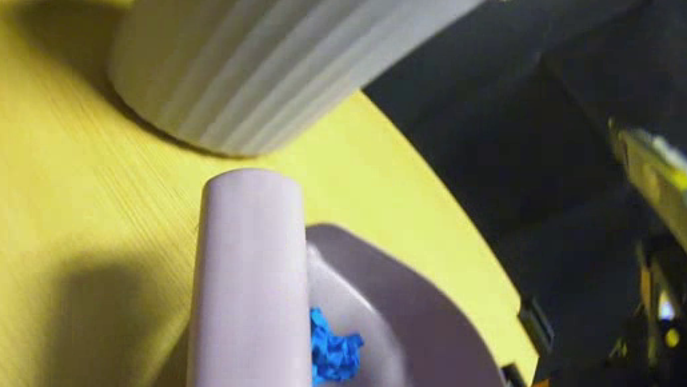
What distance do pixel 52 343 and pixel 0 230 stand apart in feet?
0.264

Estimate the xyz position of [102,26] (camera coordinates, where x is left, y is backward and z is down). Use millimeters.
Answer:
(212, -346, -206)

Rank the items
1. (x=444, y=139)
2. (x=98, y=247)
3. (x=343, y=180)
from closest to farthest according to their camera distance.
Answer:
(x=98, y=247) < (x=343, y=180) < (x=444, y=139)

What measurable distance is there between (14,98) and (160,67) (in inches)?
4.48

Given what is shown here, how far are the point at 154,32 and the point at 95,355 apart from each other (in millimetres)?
218

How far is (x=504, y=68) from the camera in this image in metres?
0.846

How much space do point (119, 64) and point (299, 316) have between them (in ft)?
0.821

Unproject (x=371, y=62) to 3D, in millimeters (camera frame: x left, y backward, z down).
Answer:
(-21, -262, -96)

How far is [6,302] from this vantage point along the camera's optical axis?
0.157 metres

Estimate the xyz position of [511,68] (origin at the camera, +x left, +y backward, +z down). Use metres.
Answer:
(-0.366, -0.841, -0.324)

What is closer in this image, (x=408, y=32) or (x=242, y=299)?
(x=242, y=299)

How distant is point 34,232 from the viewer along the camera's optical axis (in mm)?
192

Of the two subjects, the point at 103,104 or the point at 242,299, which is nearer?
the point at 242,299

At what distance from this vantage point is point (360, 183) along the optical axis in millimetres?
469

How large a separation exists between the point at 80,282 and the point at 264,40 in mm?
183

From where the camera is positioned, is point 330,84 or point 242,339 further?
point 330,84

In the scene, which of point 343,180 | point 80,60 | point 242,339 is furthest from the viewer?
point 343,180

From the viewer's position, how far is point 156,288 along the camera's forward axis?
221 millimetres

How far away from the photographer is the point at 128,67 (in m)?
0.255

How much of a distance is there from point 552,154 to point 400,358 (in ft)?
2.482

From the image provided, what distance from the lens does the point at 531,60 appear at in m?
0.819

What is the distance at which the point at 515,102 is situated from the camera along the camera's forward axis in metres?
0.864

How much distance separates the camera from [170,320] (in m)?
0.213
